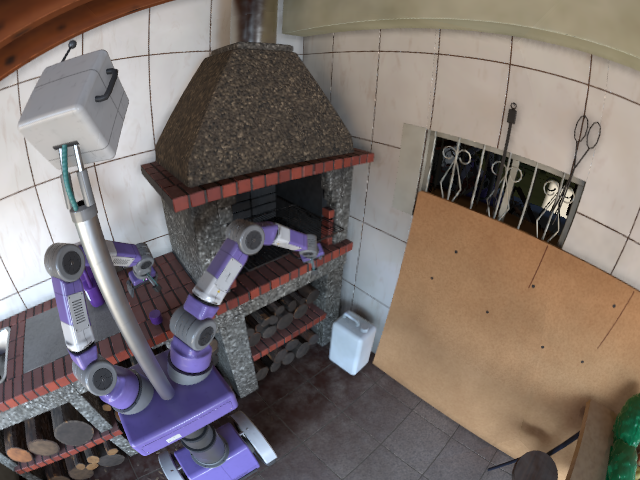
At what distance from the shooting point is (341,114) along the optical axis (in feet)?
5.282

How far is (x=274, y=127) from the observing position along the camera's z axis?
1.156 meters

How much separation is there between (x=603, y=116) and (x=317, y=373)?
217.8 centimetres

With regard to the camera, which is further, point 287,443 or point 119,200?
point 287,443

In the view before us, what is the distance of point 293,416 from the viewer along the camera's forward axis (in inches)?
63.70

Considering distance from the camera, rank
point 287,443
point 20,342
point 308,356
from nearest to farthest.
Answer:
1. point 20,342
2. point 287,443
3. point 308,356

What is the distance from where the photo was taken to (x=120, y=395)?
2.011ft

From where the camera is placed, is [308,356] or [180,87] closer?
[180,87]

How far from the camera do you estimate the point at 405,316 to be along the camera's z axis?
65.74 inches

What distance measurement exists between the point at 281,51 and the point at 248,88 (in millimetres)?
278

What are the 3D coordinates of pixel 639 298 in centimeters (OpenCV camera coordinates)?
(130.1, 23.8, 65.6)

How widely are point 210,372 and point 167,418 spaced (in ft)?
0.708

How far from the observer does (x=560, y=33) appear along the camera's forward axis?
1.801 feet

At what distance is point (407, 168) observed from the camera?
141.2 centimetres

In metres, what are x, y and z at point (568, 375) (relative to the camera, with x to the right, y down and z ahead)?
(1.208, 0.659, 0.947)

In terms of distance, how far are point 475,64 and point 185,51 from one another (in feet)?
4.539

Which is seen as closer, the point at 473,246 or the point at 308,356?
the point at 473,246

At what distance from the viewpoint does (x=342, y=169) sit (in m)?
1.508

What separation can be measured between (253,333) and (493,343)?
1318 millimetres

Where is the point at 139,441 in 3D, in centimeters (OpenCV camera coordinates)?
(-51.4, 57.4, 58.1)

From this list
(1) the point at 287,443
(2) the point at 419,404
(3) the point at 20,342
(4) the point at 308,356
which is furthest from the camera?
(4) the point at 308,356

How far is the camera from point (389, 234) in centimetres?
165.1

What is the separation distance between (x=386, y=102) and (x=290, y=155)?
1.949 ft
